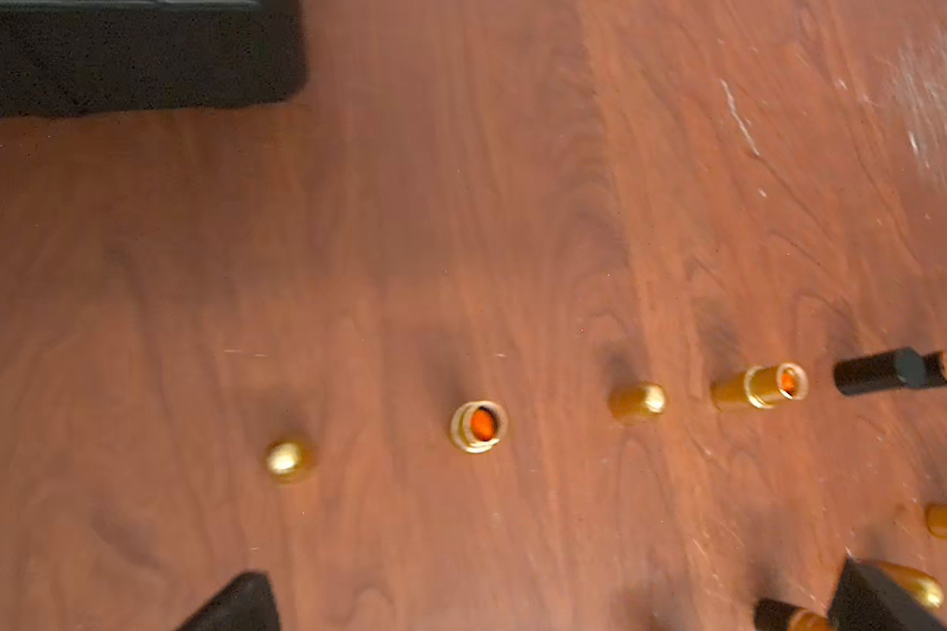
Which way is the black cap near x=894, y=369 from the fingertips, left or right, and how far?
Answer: Roughly 0.180m right.
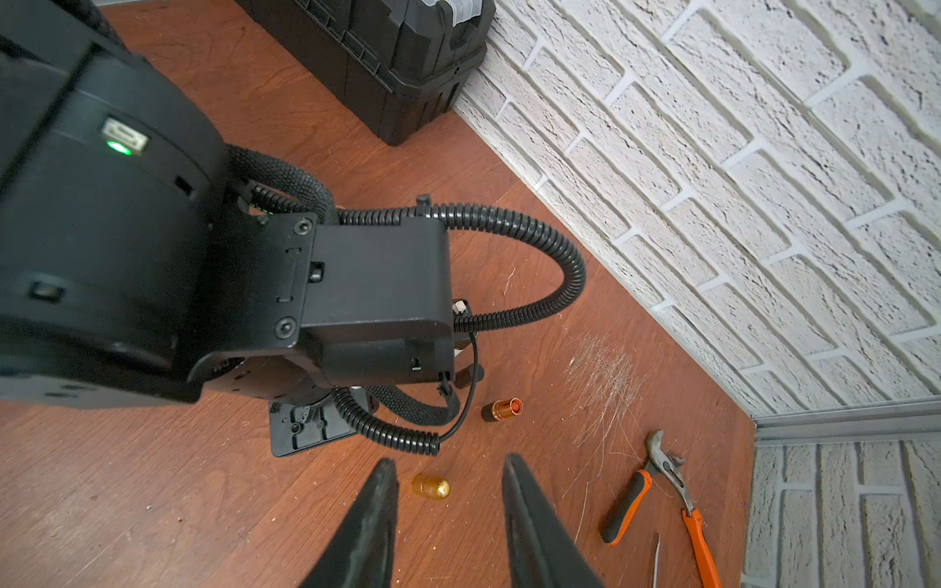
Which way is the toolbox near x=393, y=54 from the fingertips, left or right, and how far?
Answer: Roughly 0.081m left.
